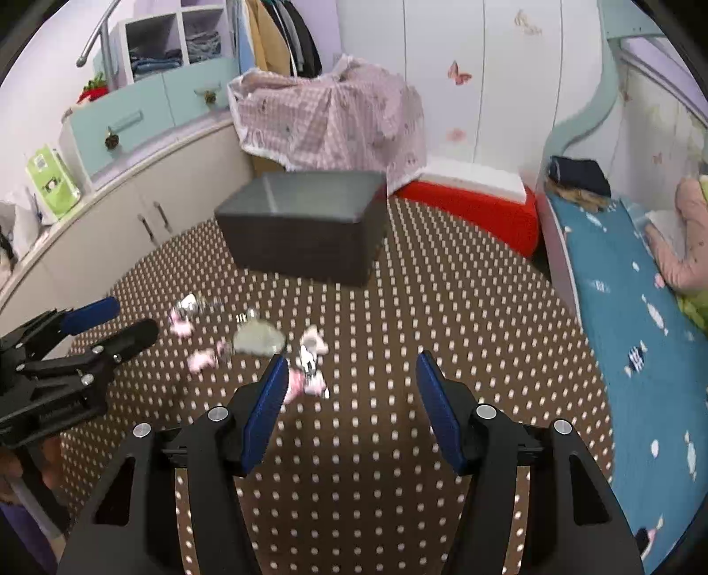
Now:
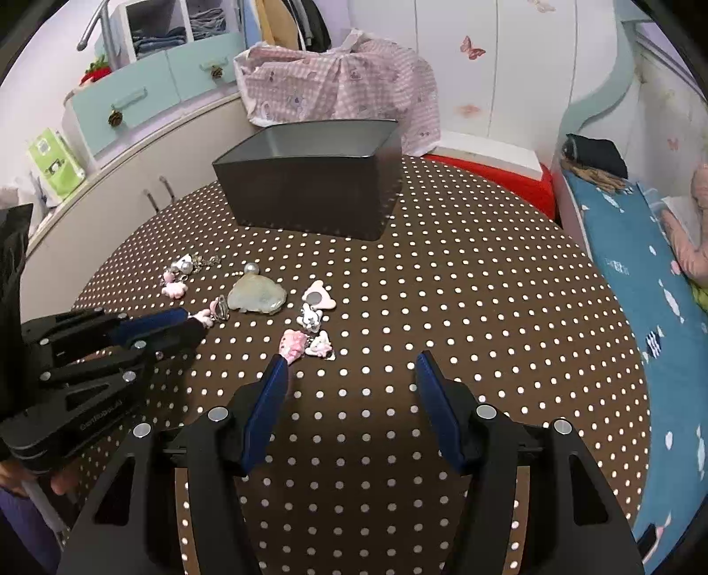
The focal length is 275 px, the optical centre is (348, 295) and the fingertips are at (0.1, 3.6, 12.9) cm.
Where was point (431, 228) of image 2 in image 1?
[412, 273]
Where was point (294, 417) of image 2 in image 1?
[297, 443]
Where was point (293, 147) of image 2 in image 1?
[289, 203]
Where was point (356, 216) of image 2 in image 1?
[345, 267]
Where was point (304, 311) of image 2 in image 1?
[301, 353]
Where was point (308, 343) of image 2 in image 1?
[306, 382]
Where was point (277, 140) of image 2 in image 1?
[275, 193]
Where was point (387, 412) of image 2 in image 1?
[375, 436]
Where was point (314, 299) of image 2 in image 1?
[310, 343]
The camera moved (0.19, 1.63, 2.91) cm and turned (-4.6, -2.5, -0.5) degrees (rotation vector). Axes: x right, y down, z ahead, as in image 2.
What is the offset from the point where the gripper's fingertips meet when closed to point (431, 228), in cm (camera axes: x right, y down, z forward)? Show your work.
Match in image 1: (412, 273)
Lens distortion: too large to triangulate
Estimated depth: about 20.8 cm
Right of the camera: about 6.6 cm
Down from the camera: about -5.3 cm
Offset = (right, down, depth) - fingertips = (6.6, -5.3, 20.8) - (0.1, 3.6, 12.9) = (6.5, -8.9, 7.9) cm
Between the fingers? no
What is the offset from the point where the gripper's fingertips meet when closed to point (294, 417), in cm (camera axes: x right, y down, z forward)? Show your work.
Match in image 1: (297, 443)
Lens distortion: too large to triangulate
Estimated depth: about 12.9 cm
Right of the camera: about -2.8 cm
Down from the camera: about 6.3 cm
Offset = (right, down, depth) - fingertips = (-2.8, 6.3, 12.9) - (0.1, 3.6, 12.9) = (-2.9, 2.7, 0.0) cm
Between the fingers? no
